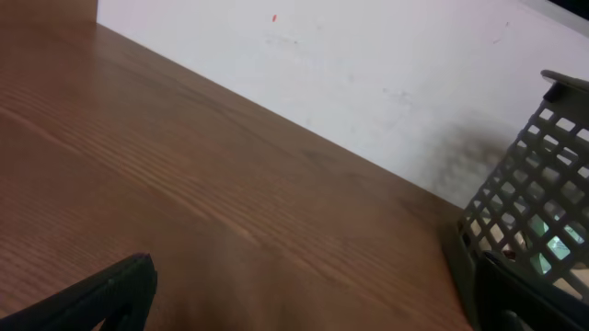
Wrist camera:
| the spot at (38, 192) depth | 10.4 in |
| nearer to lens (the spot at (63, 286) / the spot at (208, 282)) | the spot at (63, 286) |
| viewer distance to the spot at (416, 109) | 22.2 in |
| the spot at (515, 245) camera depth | 13.0 in |
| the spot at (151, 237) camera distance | 10.9 in |
